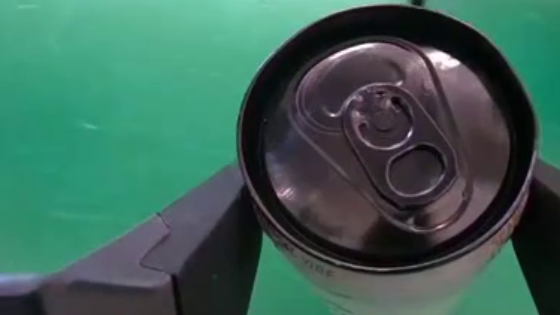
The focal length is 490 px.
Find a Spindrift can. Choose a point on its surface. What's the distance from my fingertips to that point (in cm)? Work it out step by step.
Where the fingertips would meet: pixel (398, 181), depth ≈ 10.9 cm
Spindrift can: pixel (387, 130), depth ≈ 8.7 cm
Ahead = object depth − fingertip depth = 8.7 − 10.9 = -2.2 cm
Right of the fingertips ≈ -0.4 cm
Down from the fingertips ≈ -1.3 cm
Straight-line distance = √(ahead² + right² + down²) = √((-2.2)² + (-0.4)² + (-1.3)²) = 2.6 cm
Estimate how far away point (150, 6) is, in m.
0.36
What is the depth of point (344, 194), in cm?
8.4
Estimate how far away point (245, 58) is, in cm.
33.2
